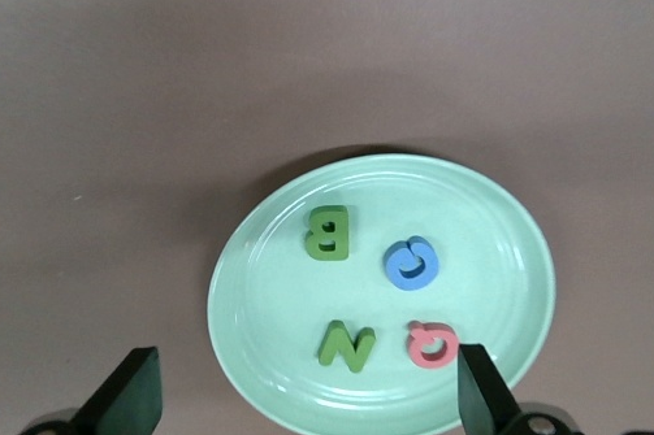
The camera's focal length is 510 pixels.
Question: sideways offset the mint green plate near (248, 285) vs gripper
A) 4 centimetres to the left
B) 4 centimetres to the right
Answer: A)

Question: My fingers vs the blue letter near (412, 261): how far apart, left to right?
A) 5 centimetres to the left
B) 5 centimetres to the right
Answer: B)

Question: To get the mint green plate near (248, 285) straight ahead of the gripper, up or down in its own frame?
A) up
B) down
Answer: B)

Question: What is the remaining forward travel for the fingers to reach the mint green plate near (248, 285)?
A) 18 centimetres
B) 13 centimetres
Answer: B)

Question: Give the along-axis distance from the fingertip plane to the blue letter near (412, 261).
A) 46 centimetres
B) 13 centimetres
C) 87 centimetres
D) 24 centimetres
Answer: B)

